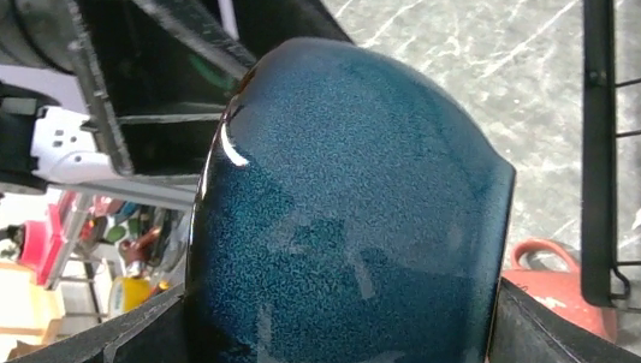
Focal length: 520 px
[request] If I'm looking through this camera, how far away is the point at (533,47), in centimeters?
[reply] 44.7 cm
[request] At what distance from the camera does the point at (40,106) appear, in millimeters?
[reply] 503 mm
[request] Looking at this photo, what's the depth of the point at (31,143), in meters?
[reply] 0.496 m
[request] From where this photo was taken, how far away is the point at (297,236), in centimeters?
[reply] 11.3 cm
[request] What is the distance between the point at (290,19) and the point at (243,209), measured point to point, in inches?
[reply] 4.8 in
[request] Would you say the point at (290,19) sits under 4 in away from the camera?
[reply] no
